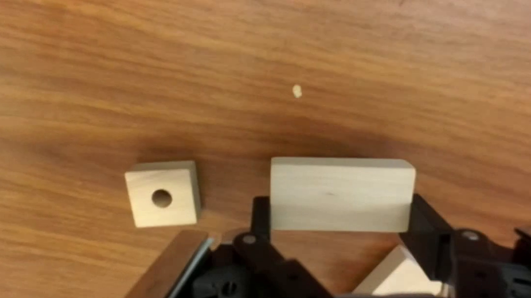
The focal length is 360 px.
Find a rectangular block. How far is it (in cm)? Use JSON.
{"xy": [334, 194], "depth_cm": 15.4}
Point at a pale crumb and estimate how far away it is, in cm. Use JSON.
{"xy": [297, 89], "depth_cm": 16.6}
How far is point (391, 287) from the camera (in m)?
0.173
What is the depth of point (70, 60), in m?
0.161
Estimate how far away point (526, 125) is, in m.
0.172
